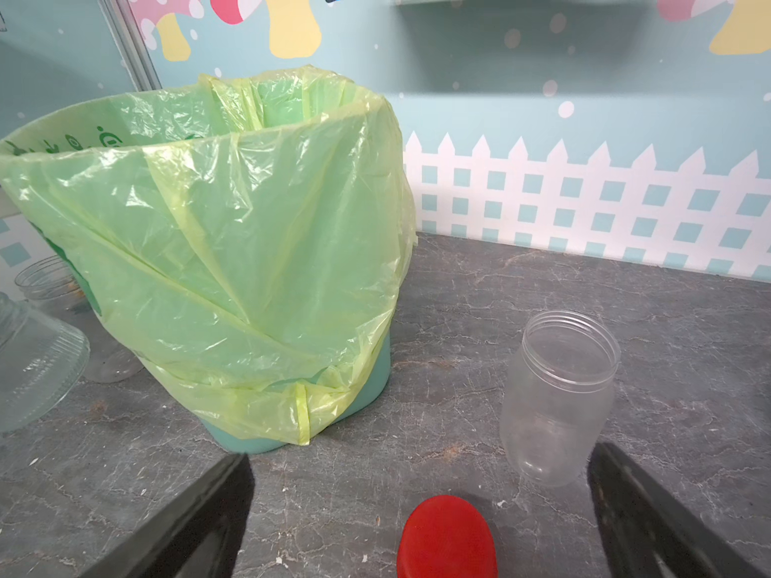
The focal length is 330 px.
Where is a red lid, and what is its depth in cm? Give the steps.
Position in the image: (448, 553)
Edge pixels: (399, 546), (494, 546)
Size in the image = 494 - 399 = 95 px
Actual size ≈ 6.5 cm
Distance from the camera = focal length · actual size / size in the image = 330 · 6.5 / 95 = 22.6 cm
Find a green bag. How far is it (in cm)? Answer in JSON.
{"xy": [222, 200], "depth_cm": 16.3}
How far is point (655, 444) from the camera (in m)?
0.309
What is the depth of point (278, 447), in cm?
31.9
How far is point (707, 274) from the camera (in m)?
0.502
